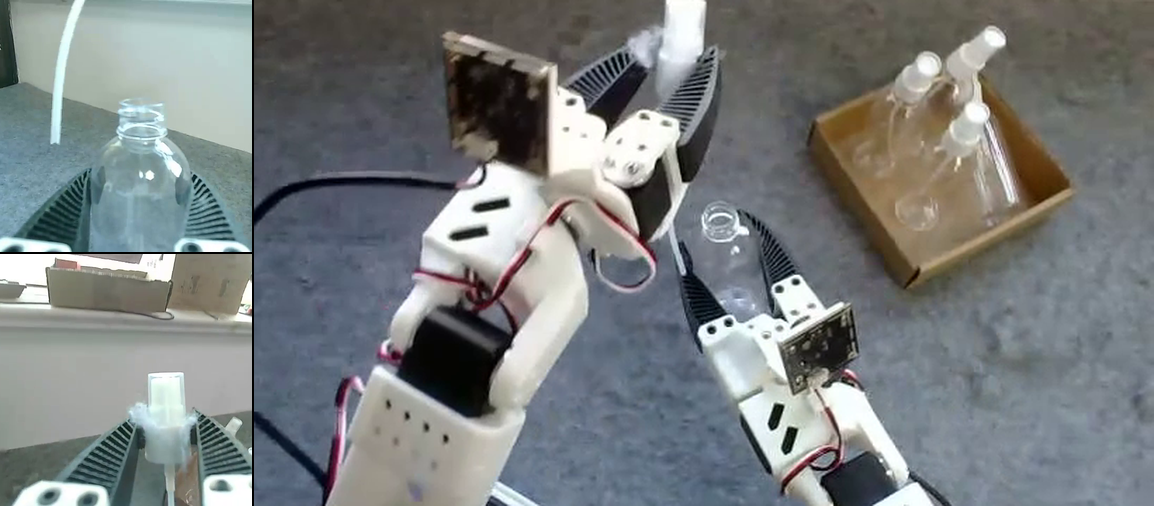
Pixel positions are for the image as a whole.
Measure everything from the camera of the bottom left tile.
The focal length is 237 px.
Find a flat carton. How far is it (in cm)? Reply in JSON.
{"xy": [107, 289], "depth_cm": 34.7}
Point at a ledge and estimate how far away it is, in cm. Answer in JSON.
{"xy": [97, 313], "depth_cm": 36.1}
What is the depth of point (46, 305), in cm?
34.7
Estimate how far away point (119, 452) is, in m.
0.104
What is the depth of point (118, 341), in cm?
43.5
